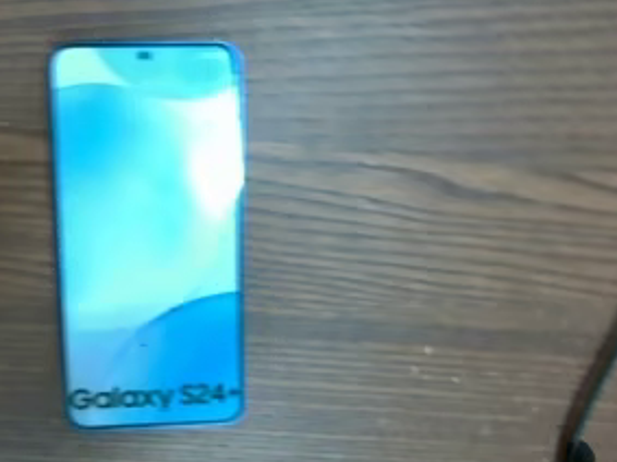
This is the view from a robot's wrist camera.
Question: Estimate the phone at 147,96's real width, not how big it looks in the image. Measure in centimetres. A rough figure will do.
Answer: 7 cm

